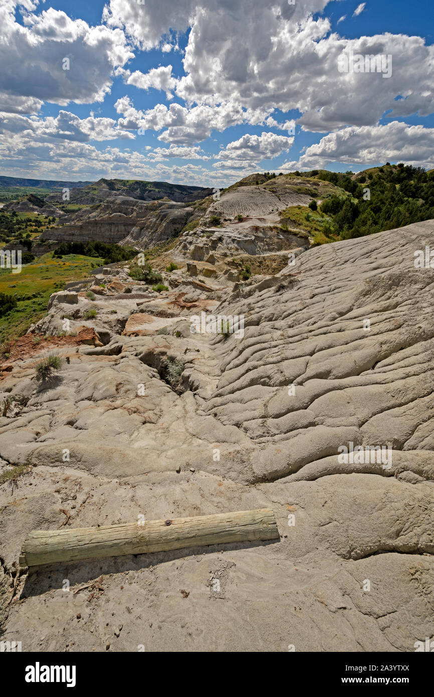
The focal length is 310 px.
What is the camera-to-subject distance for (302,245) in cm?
3136

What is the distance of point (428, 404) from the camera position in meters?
5.18

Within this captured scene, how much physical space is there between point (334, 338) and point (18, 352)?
12.0 meters

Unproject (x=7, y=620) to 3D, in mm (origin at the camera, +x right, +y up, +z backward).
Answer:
(-2803, -3642, -4172)

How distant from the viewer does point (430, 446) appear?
16.0 feet

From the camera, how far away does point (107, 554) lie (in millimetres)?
4777

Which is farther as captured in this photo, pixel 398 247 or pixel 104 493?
pixel 398 247

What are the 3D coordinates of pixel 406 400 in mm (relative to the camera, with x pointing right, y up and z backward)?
(3308, -907, -5445)

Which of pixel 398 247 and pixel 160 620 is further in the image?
pixel 398 247

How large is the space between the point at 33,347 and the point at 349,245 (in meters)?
13.9

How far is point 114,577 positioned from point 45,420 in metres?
4.96

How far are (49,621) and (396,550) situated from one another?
187 inches

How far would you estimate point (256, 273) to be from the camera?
2672 centimetres

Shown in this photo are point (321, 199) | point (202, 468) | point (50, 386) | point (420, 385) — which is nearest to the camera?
point (420, 385)

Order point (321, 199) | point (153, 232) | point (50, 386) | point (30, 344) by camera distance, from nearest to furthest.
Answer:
1. point (50, 386)
2. point (30, 344)
3. point (321, 199)
4. point (153, 232)

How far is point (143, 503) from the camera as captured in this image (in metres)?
5.62

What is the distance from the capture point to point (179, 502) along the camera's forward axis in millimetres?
5617

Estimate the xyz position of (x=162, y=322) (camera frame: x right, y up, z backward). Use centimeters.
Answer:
(-283, 136, -1605)

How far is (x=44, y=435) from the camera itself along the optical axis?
752cm

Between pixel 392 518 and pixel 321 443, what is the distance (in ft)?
5.12

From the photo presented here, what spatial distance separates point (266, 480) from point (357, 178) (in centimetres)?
7687

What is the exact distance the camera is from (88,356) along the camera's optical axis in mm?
11258

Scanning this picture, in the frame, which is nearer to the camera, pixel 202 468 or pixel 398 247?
pixel 202 468
